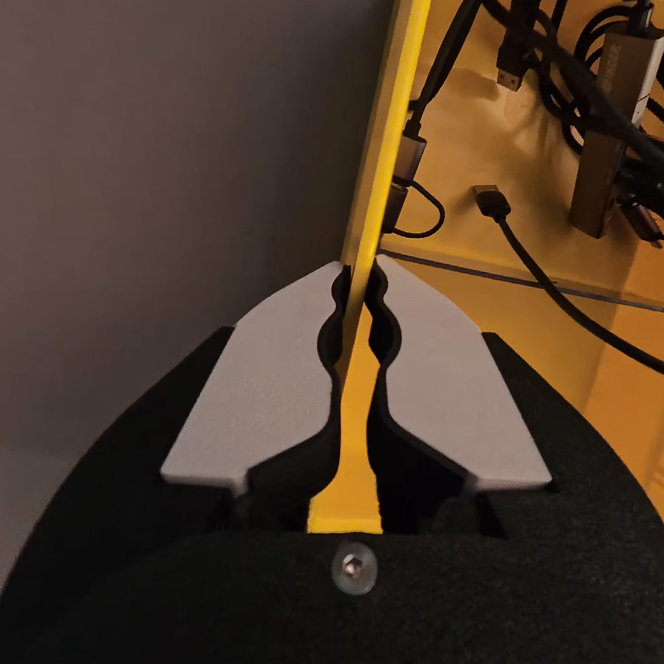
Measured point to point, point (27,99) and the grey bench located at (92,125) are 2.7 centimetres apart.
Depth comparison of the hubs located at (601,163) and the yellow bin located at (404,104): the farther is the hubs.
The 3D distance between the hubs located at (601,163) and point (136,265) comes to 23.2 centimetres.
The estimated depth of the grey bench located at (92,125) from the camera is 18.1 centimetres.
